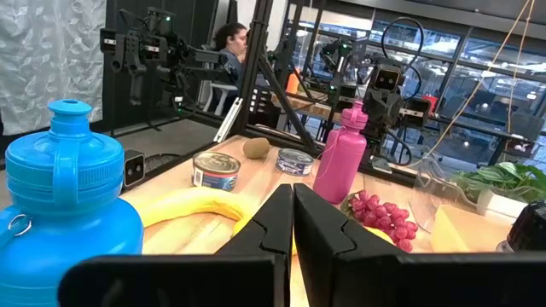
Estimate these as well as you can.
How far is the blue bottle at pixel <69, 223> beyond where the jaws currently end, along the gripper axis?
2.1 centimetres

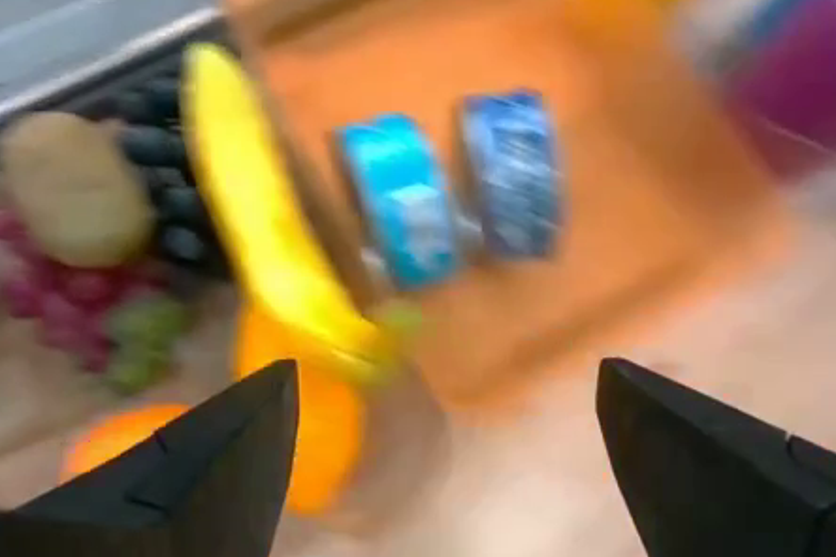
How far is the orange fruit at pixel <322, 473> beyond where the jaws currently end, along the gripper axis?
11.1 centimetres

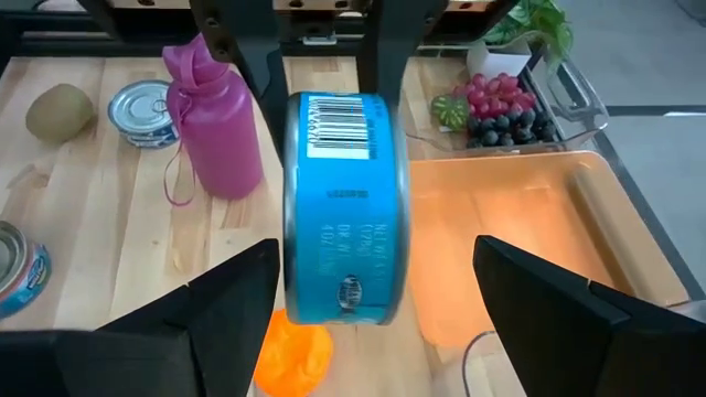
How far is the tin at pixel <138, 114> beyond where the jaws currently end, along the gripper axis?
32.9 centimetres

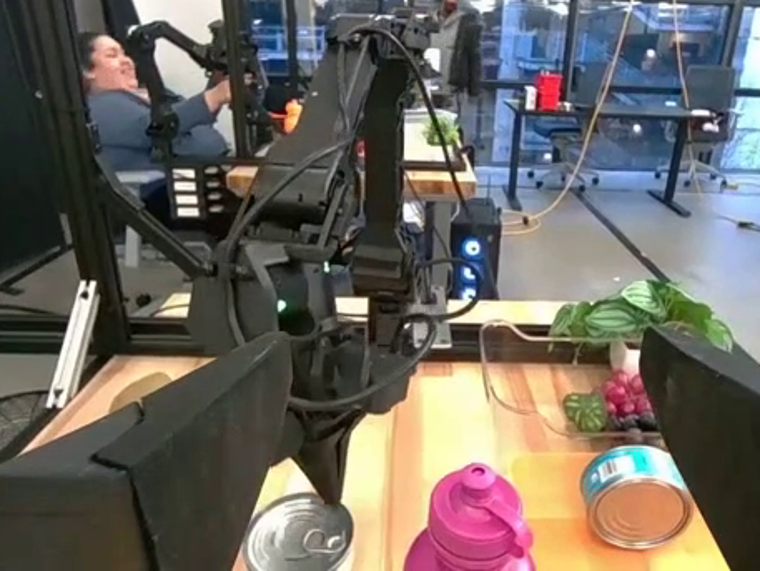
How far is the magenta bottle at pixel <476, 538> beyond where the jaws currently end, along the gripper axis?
9.4 centimetres

